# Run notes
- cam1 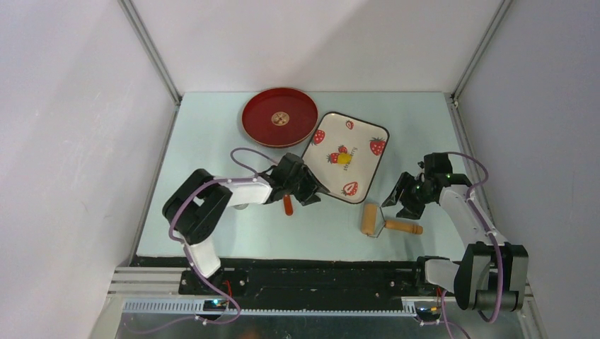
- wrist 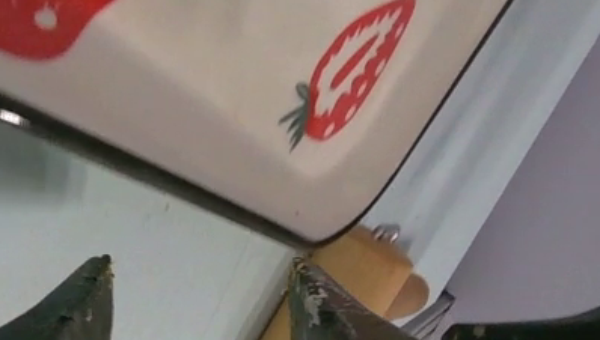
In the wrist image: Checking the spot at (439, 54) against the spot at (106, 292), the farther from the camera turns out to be the spot at (439, 54).
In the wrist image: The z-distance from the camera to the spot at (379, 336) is 10.3 cm.
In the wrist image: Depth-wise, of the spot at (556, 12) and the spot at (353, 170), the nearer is the spot at (353, 170).
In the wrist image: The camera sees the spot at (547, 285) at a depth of 68.1 cm.
